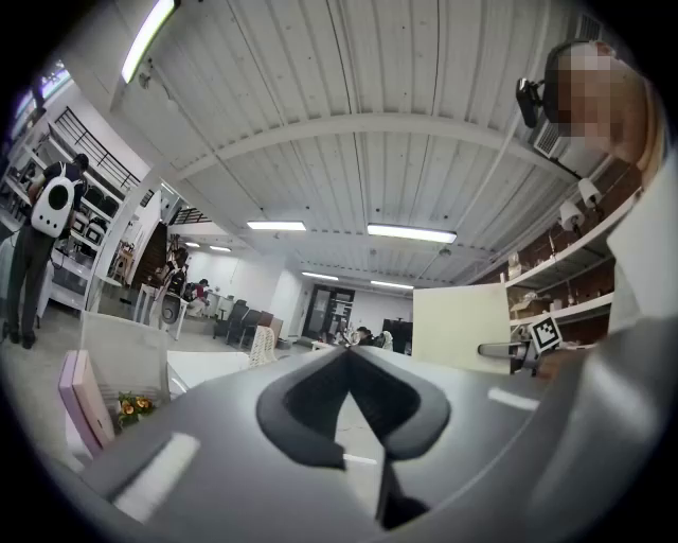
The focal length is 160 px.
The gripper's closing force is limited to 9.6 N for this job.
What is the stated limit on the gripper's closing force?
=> The gripper's closing force is limited to 9.6 N.
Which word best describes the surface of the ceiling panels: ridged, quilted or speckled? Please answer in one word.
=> Ridged
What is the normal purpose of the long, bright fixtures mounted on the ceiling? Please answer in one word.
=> Lighting
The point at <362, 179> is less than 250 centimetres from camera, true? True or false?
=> true
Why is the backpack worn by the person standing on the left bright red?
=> The backpack is not bright red; it is mainly white.
